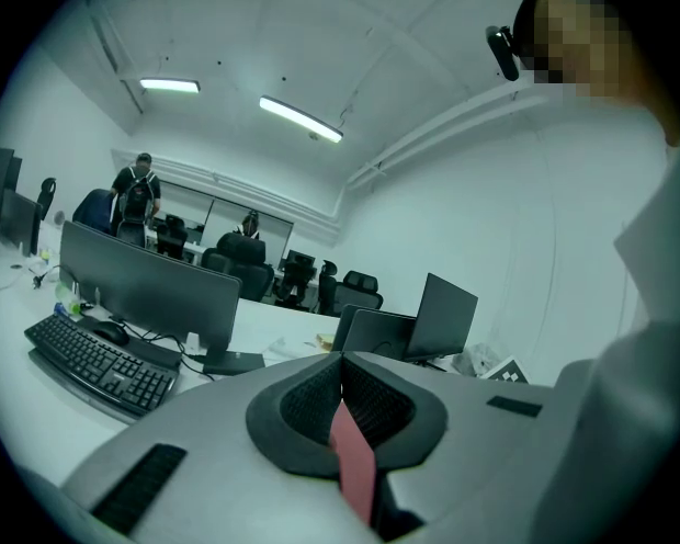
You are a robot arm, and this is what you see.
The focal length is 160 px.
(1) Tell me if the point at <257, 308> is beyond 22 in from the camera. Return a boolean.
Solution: true
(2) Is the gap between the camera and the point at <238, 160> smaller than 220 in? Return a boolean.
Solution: true
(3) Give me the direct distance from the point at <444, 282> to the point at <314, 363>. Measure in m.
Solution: 0.72 m
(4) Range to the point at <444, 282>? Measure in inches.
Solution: 25 in
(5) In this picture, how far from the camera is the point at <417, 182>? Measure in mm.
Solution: 1943 mm
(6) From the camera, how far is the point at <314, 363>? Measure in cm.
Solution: 9 cm
